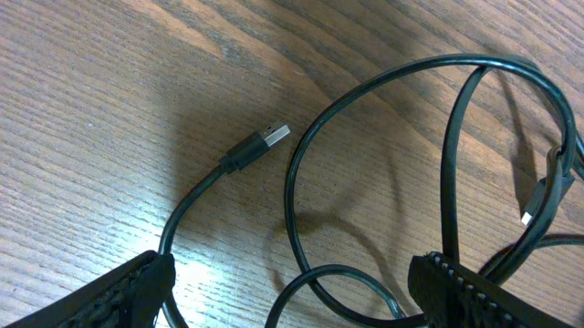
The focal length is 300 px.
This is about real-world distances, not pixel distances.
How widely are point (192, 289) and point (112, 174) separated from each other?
0.219ft

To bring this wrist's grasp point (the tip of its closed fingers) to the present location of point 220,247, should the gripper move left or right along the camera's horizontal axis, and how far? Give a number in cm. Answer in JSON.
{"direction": "left", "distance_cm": 3.5}

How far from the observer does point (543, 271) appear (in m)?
0.181

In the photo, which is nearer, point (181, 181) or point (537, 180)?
point (181, 181)

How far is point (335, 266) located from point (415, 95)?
0.101 m

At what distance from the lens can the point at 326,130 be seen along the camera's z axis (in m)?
0.153

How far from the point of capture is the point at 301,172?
0.152 m

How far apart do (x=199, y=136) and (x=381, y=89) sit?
97 millimetres

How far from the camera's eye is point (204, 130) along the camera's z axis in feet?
0.467

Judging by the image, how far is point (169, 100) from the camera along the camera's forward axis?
139 mm

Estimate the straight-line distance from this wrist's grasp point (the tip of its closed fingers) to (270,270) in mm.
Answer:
61

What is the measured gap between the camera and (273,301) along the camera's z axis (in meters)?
0.153

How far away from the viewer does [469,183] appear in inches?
6.64

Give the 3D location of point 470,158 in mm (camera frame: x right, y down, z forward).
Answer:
(101, -3, 168)

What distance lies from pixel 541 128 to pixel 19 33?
27.3 centimetres

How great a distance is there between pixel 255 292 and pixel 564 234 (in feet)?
0.628

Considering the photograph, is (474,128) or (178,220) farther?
(474,128)

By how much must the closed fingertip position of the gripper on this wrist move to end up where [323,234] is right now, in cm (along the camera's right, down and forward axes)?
(1.6, 0.3, 6.0)

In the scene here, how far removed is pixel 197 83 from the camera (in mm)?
141

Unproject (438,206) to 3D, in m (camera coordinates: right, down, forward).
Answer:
(0.081, 0.024, 0.166)

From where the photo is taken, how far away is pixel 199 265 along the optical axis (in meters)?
0.145

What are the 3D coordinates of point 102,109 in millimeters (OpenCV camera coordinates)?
(-87, -25, 134)

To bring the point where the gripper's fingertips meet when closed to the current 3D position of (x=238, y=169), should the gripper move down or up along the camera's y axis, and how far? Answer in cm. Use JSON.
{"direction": "up", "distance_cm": 3.1}

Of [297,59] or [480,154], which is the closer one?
[297,59]

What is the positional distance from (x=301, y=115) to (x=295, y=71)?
0.022 meters
